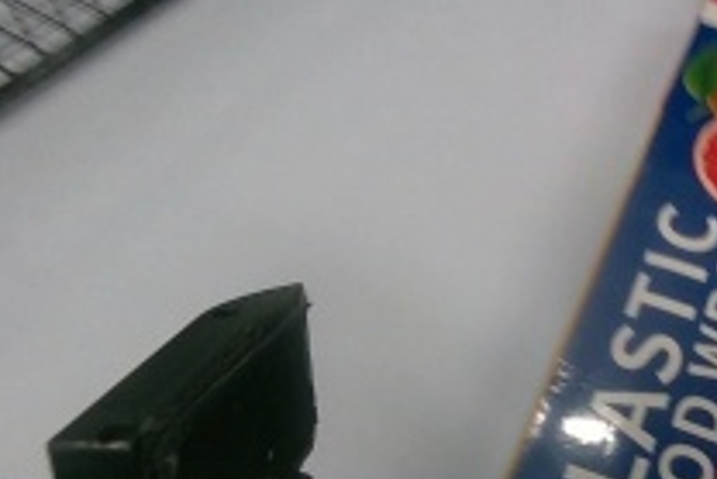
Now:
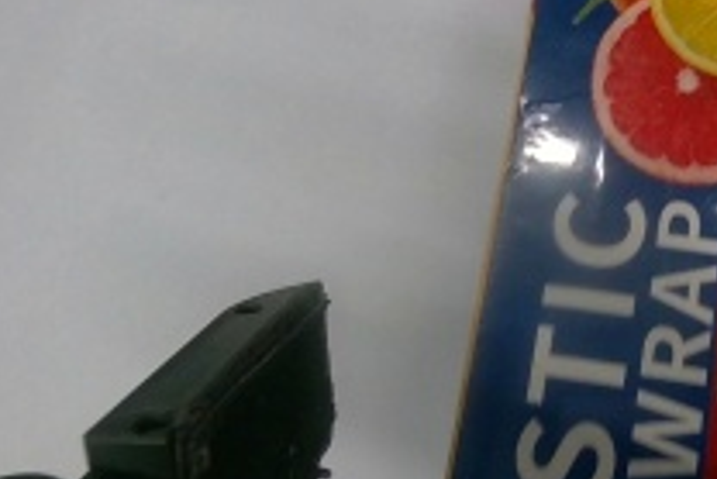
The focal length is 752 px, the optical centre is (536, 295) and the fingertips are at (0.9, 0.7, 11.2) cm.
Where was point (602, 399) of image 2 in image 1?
[677, 323]
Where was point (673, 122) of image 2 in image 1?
out of view
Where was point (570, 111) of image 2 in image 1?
[679, 163]
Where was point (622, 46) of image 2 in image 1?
out of view
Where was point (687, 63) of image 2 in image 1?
out of view
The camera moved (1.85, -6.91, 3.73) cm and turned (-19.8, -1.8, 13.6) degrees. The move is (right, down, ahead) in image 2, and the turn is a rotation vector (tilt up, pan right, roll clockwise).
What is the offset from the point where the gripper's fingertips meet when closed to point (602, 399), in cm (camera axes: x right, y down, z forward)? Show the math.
Match in image 1: (677, 323)
Lens distortion: small
With the camera's turn undone = (677, 323) rotated by (19.8, 1.8, -13.6) degrees = (681, 17)
Parallax in y = 17 − 399 = -382 px
Pixels from centre = 17 − 295 = -278 px
Depth = (focal length × move down − pixels from centre × move ahead) / parallax = (752 × (-6.91) − (-278) × 3.73) / (-382) = (-5196.32 − (-1036.94)) / (-382) = -4159.38 / (-382) = 10.9 cm
Right of the camera = (x − centre x) × depth / focal length = (602 − 536) × 10.9 / 752 = 1.0 cm
Down from the camera = (y − centre y) × depth / focal length = (399 − 295) × 10.9 / 752 = 1.5 cm
Offset = (right, down, depth) − fingertips = (1.0, 1.5, 10.9) − (0.9, 0.7, 11.2) = (0.1, 0.8, -0.3) cm
If I closed now, would that point be between the fingertips? yes
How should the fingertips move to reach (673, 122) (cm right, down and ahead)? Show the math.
Match in image 1: out of view, so can't triangulate
Estimated depth ≈ 11.9 cm
Right of the camera = (x − centre x) × depth / focal length = (673 − 536) × 11.9 / 752 = 2.2 cm
Down from the camera = (y − centre y) × depth / focal length = (122 − 295) × 11.9 / 752 = -2.7 cm
Offset = (right, down, depth) − fingertips = (2.2, -2.7, 11.9) − (0.9, 0.7, 11.2) = (1.3, -3.4, 0.7) cm
If I closed now, would that point be between the fingertips? no
